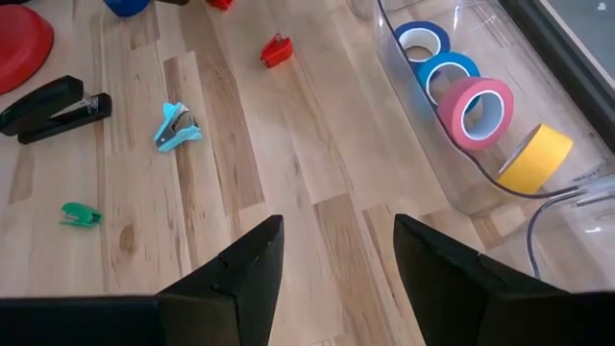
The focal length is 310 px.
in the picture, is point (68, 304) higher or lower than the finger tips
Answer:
lower
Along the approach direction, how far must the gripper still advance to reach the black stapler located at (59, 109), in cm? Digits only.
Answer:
27.3
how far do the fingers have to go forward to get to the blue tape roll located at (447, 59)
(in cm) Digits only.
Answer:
20.9
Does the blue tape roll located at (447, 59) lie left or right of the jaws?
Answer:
right
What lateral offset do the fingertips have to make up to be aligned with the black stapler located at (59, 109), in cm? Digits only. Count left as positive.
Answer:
31.0
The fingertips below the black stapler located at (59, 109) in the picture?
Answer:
yes
